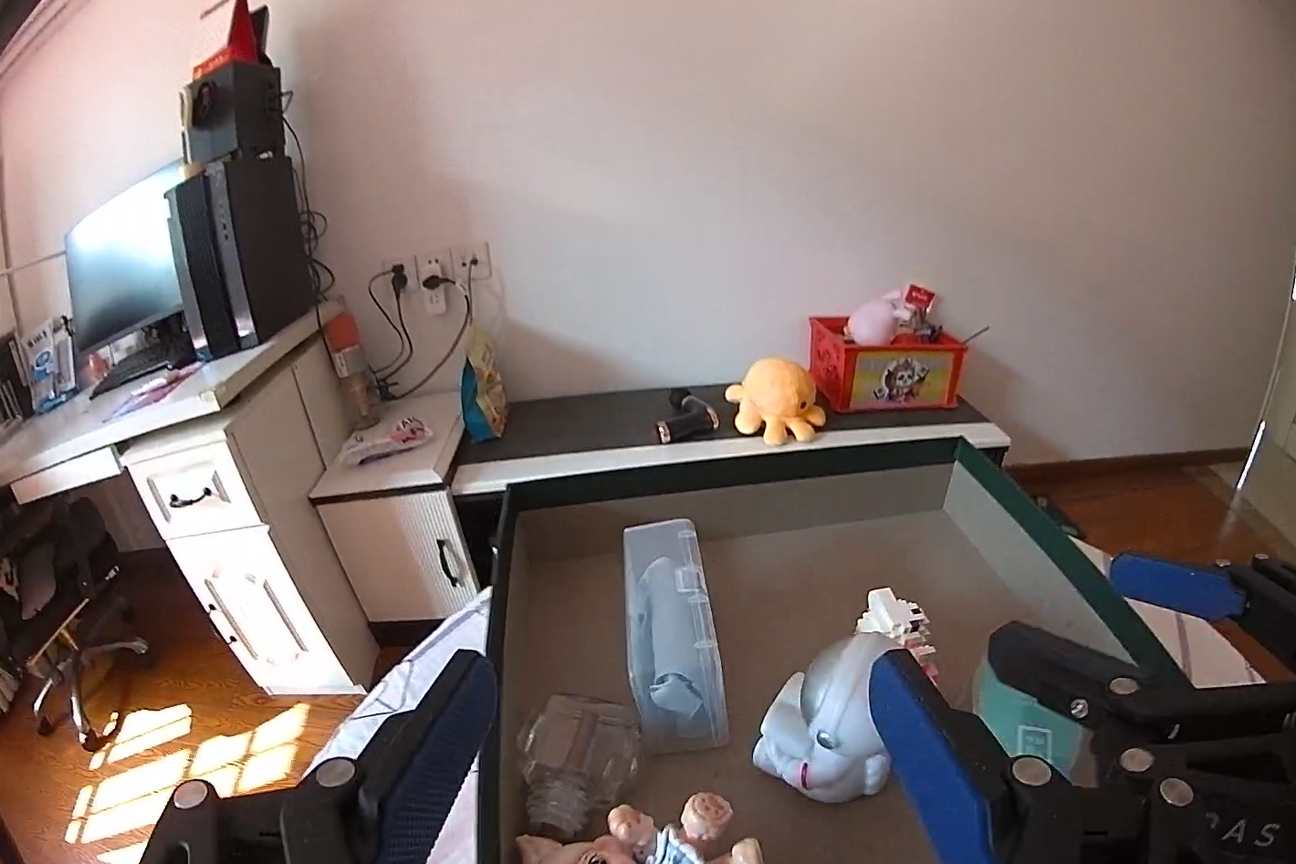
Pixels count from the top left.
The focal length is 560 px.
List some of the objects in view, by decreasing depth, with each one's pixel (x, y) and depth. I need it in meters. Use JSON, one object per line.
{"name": "red toy box", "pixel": [910, 372], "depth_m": 1.166}
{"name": "plush doll", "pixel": [778, 395], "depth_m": 1.068}
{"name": "white plastic toy", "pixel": [904, 621], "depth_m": 0.218}
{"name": "clear plastic jar", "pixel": [580, 753], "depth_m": 0.197}
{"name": "white plastic toy", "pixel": [820, 736], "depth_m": 0.172}

